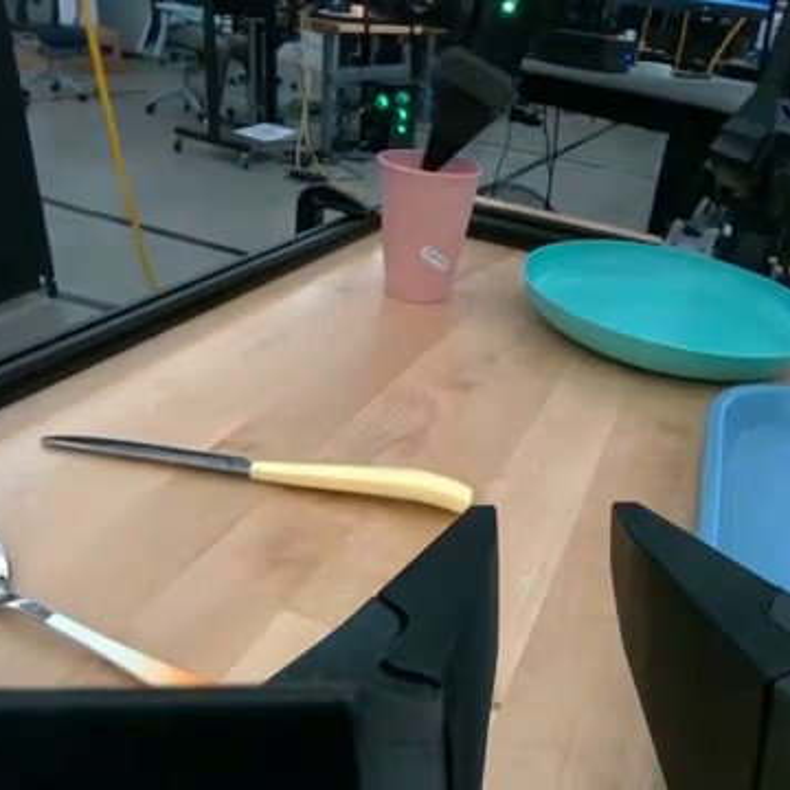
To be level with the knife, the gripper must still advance 21.8 cm.
